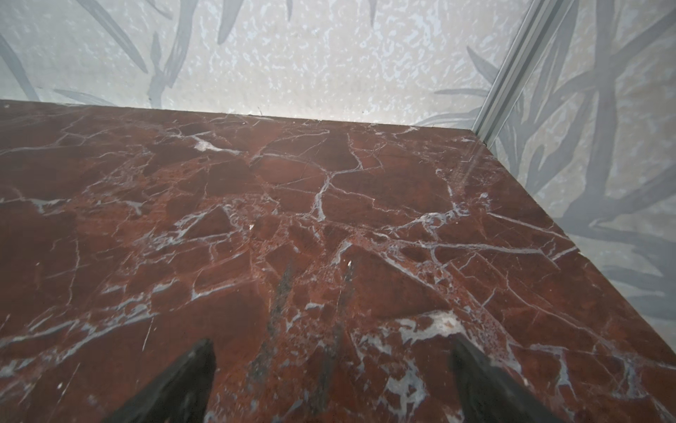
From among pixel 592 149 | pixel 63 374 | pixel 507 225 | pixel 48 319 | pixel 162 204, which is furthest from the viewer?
pixel 592 149

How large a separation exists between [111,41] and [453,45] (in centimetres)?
54.0

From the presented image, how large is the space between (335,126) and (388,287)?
28.1cm

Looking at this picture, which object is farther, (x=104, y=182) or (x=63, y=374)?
(x=104, y=182)

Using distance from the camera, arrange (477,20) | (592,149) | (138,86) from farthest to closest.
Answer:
(138,86) → (477,20) → (592,149)

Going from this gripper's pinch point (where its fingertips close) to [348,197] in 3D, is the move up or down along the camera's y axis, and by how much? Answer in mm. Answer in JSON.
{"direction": "up", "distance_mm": 68}

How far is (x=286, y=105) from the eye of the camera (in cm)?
43.5

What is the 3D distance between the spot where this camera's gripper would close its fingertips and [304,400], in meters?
0.08

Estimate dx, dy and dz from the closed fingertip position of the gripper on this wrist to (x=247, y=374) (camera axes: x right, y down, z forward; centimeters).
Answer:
(-5.3, 4.6, 5.8)

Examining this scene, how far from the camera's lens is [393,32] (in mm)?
375

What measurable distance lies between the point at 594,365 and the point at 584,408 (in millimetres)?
36

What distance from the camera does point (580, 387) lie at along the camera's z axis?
0.16 metres

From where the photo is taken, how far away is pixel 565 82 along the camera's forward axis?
329 millimetres

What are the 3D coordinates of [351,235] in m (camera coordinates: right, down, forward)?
(0.022, 0.022, 0.240)

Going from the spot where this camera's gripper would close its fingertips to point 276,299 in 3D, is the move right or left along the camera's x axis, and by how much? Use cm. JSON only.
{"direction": "left", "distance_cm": 4.3}

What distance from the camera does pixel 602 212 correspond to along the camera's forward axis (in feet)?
0.93

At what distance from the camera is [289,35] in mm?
372

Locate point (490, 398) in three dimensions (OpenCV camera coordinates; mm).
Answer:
(49, 53, 72)

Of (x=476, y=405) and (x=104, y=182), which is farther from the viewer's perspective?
(x=104, y=182)

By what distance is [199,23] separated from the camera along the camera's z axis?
1.178 feet

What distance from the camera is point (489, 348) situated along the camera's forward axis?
176mm

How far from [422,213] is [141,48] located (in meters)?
0.48

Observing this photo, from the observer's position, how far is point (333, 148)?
35.2cm

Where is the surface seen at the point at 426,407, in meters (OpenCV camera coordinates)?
(0.061, 0.113, 0.149)

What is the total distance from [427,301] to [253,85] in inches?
16.14

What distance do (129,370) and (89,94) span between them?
48.5 centimetres
